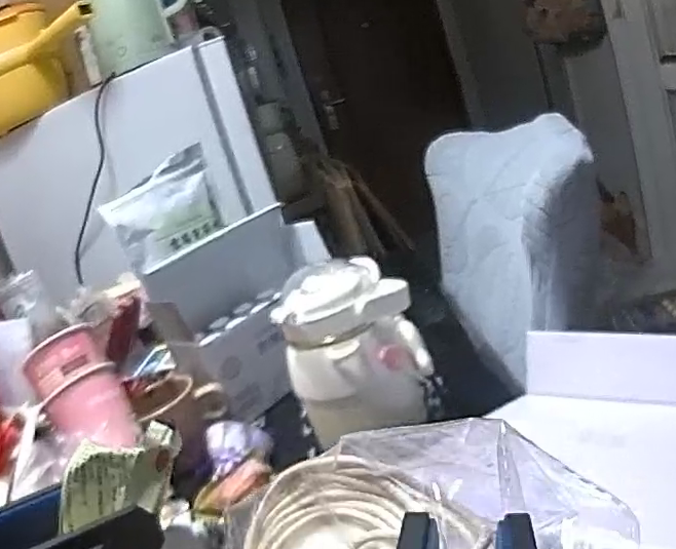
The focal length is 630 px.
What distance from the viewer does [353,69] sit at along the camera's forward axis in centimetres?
376.5

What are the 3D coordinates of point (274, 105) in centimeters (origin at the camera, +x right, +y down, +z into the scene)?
(-20.1, -50.8, 185.9)

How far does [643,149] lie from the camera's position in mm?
1776

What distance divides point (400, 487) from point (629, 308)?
5.849 ft

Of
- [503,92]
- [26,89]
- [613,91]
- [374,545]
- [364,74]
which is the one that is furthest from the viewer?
[364,74]

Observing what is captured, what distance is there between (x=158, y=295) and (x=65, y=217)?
1.645ft

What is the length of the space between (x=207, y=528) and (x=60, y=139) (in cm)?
81.0

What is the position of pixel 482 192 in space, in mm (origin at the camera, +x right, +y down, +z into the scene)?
(177, -105, 773)

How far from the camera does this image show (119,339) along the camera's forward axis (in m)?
0.601

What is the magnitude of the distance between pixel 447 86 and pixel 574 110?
5.070 feet

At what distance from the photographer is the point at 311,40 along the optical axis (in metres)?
3.710

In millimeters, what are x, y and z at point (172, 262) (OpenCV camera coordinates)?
(-181, -17, 675)

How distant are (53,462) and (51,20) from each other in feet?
3.171

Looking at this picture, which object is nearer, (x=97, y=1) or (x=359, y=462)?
(x=359, y=462)

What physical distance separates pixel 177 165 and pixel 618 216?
175.3 centimetres

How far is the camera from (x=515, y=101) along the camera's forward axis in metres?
3.295

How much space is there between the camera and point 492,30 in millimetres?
3236

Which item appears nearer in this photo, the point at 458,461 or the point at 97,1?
the point at 458,461

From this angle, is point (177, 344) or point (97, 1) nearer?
point (177, 344)

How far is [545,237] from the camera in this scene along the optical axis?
483 millimetres

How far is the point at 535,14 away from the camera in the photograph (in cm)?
210.8

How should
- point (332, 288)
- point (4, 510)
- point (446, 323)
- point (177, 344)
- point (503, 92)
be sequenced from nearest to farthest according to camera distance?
1. point (4, 510)
2. point (332, 288)
3. point (177, 344)
4. point (446, 323)
5. point (503, 92)

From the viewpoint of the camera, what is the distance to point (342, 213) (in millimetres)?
1127
